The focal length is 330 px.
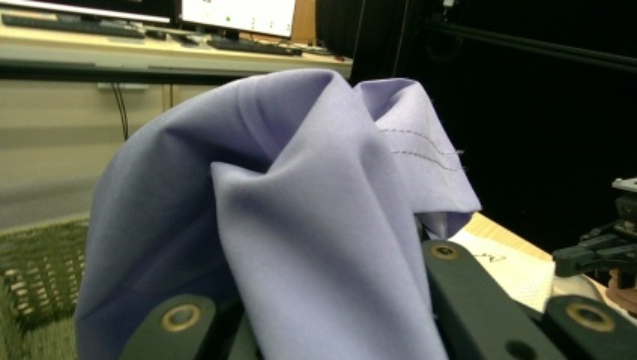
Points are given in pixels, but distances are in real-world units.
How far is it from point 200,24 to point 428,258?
180.8 centimetres

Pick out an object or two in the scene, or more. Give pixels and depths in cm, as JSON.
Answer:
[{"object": "cloth", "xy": [287, 186], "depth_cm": 6.3}]

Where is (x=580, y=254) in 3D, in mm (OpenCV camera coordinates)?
(293, 83, 362)

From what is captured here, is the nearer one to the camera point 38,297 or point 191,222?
point 191,222

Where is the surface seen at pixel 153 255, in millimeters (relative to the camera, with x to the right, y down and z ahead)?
(-45, 21, 88)

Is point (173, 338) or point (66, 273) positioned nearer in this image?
point (173, 338)

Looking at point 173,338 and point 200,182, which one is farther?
point 200,182

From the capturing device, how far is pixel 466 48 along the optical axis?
1.498m

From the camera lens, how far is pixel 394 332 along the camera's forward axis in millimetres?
56

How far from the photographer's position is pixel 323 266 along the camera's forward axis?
0.061 m

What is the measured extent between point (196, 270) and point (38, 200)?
1.472m

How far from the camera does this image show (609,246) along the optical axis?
14.53 inches

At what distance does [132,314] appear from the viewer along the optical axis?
0.092m

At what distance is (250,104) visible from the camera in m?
0.078

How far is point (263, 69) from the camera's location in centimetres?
150.7

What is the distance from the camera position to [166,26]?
1506mm

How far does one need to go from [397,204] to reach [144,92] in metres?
1.407

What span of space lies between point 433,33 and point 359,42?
42.8cm
